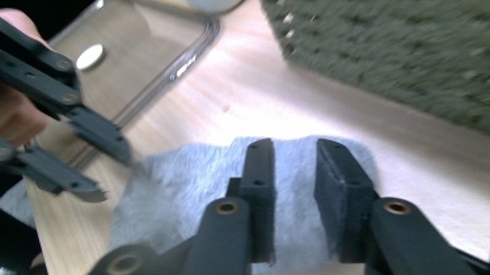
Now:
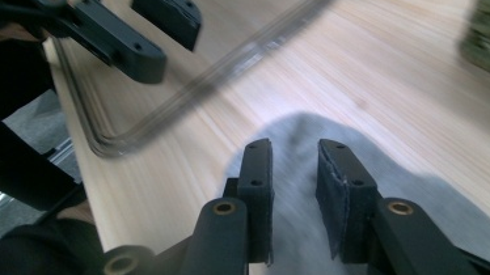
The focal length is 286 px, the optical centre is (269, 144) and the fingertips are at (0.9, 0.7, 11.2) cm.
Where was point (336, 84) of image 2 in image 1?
[211, 99]
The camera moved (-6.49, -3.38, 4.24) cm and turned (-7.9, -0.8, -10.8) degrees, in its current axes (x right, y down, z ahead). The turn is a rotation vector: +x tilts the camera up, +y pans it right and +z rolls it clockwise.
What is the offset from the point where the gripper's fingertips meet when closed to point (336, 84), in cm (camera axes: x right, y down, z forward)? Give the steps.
Match in image 1: (211, 99)
Lens distortion: small
Without the rotation = (211, 99) rotated by (7.9, 0.8, 10.8) degrees = (227, 48)
Shift in x = 227 - 336 = -109 px
Pixels from centre = 227 - 269 = -42 px
Depth = (focal length * move right - pixels from centre * move ahead) / shift = (286 * (-6.49) - (-42) * 4.24) / (-109) = (-1856.14 - (-178.08)) / (-109) = -1678.06 / (-109) = 15.4 cm
Right of the camera = (x - centre x) * depth / focal length = (336 - 269) * 15.4 / 286 = 3.6 cm
Down from the camera = (y - centre y) * depth / focal length = (84 - 144) * 15.4 / 286 = -3.2 cm
From the fingertips = (right, down, depth) - fingertips = (3.6, -3.2, 15.4) - (0.9, 0.7, 11.2) = (2.7, -3.9, 4.2) cm
If I closed now, would that point be between the fingertips? no
